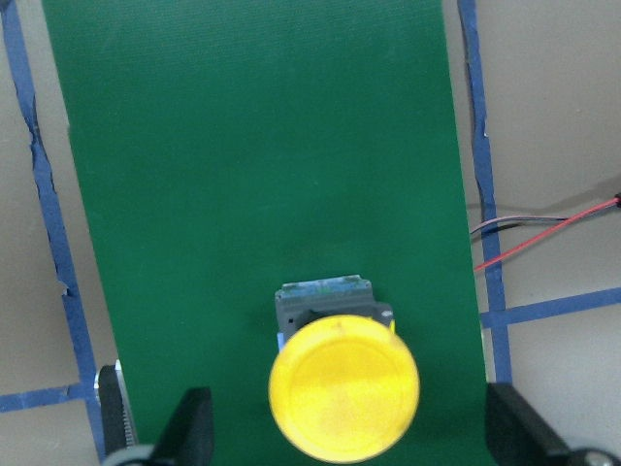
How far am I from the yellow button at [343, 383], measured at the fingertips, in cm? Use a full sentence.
The gap between the jaw tips and the yellow button at [343, 383] is about 2.0cm.
